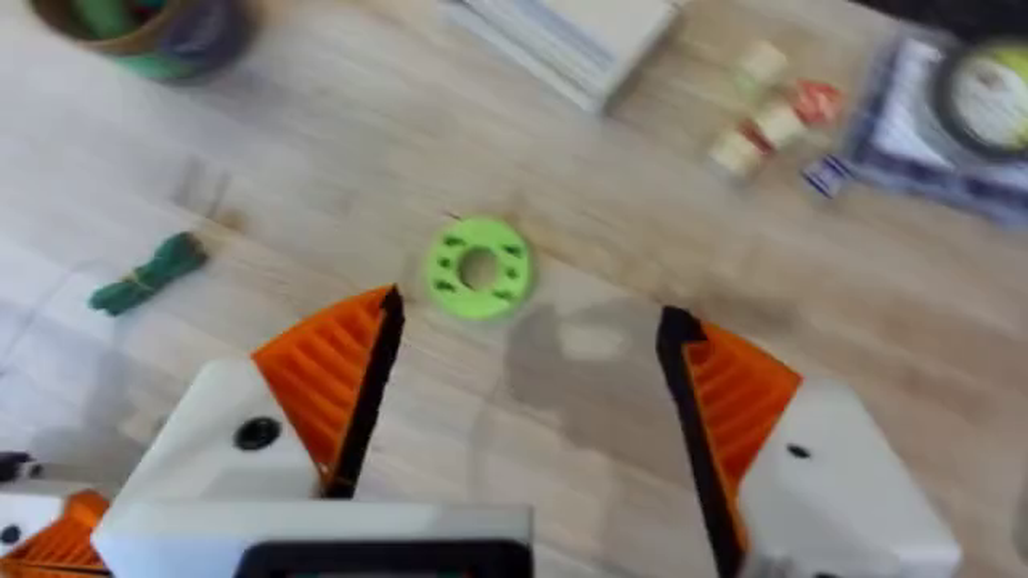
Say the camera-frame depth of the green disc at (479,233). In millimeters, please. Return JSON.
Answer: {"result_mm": 496}
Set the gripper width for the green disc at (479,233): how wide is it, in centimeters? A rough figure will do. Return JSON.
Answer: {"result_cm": 9}
